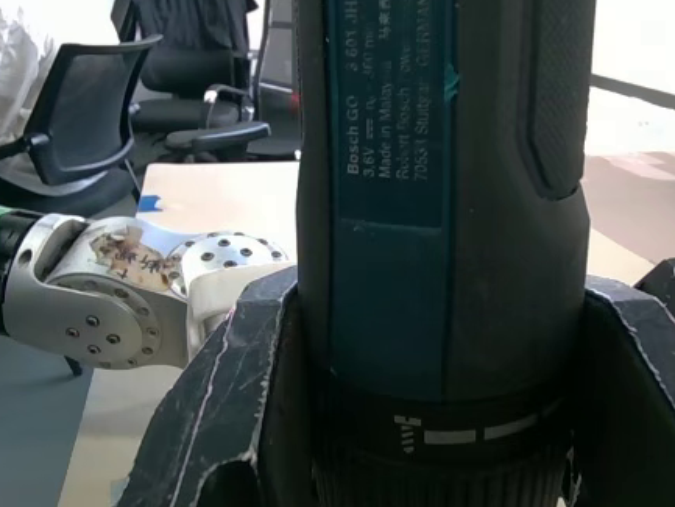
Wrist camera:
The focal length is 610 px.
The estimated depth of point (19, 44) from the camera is 1.39 meters.
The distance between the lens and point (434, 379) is 0.07 meters.
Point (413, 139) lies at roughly 0.06 meters from the camera.
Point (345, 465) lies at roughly 0.08 meters from the camera.
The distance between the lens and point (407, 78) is 0.06 meters.
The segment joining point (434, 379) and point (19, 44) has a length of 1.57 meters.
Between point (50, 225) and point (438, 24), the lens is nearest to point (438, 24).
